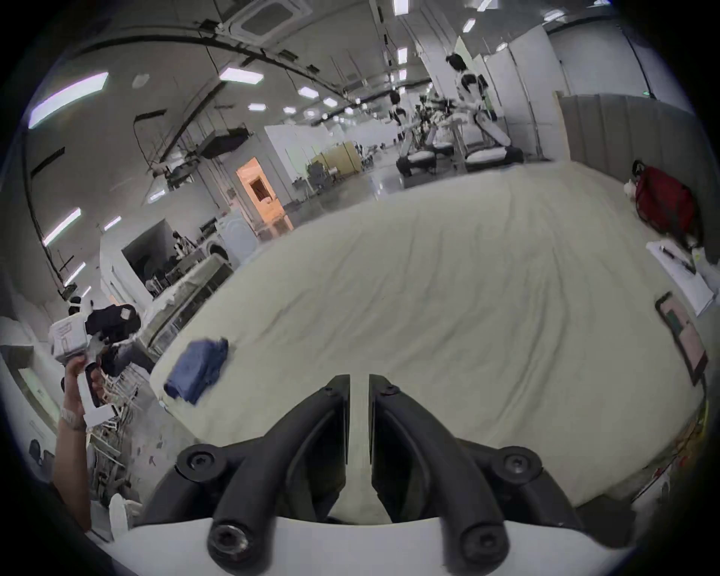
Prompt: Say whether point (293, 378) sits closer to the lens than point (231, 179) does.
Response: Yes.

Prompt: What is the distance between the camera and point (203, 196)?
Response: 5.95 m.

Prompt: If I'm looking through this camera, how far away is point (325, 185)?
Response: 6.47 m.

